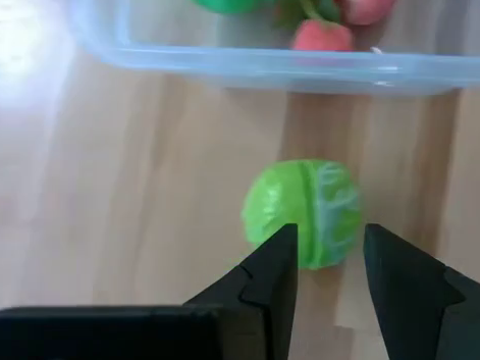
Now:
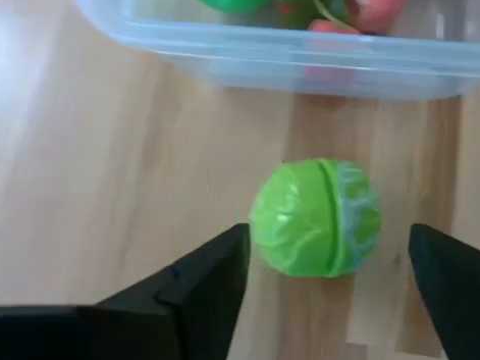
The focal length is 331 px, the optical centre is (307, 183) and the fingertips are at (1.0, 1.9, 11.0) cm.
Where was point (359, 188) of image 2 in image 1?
[338, 189]
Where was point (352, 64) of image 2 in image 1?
[334, 77]
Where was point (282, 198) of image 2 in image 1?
[266, 199]
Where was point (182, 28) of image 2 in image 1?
[177, 52]
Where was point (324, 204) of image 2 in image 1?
[302, 206]
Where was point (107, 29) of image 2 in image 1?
[106, 54]
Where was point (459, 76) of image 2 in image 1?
[437, 84]
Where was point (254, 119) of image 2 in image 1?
[252, 118]
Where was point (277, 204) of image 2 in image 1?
[263, 204]
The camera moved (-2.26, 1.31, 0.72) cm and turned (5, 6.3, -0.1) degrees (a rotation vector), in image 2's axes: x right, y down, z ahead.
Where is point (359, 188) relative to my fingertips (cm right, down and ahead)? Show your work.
Match in image 1: (338, 189)
Lens distortion: small
Corrected for the turn = (338, 189) rotated by (-5, -6.3, 0.1) degrees = (302, 218)
Shift in x = 302 − 359 = -57 px
Pixels from centre = 302 − 307 = -5 px
Depth = (focal length × move right − pixels from centre × move ahead) / shift = (331 × (-2.26) − (-5) × 0.72) / (-57) = (-748.06 − (-3.6)) / (-57) = -744.46 / (-57) = 13.1 cm
Right of the camera = (x − centre x) × depth / focal length = (359 − 307) × 13.1 / 331 = 2.1 cm
Down from the camera = (y − centre y) × depth / focal length = (188 − 183) × 13.1 / 331 = 0.2 cm
Offset = (right, down, depth) − fingertips = (2.1, 0.2, 13.1) − (1.0, 1.9, 11.0) = (1.1, -1.7, 2.1) cm
Between the fingers? no
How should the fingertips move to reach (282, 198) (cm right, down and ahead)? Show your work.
Match in image 1: (266, 199)
Lens distortion: small
Corrected for the turn = (266, 199) rotated by (-5, -6.3, 0.1) degrees = (228, 229)
Shift in x = 228 − 282 = -54 px
Pixels from centre = 228 − 307 = -79 px
Depth = (focal length × move right − pixels from centre × move ahead) / shift = (331 × (-2.26) − (-79) × 0.72) / (-54) = (-748.06 − (-56.88)) / (-54) = -691.18 / (-54) = 12.8 cm
Right of the camera = (x − centre x) × depth / focal length = (282 − 307) × 12.8 / 331 = -1.0 cm
Down from the camera = (y − centre y) × depth / focal length = (198 − 183) × 12.8 / 331 = 0.6 cm
Offset = (right, down, depth) − fingertips = (-1.0, 0.6, 12.8) − (1.0, 1.9, 11.0) = (-2.0, -1.3, 1.8) cm
Between the fingers? no
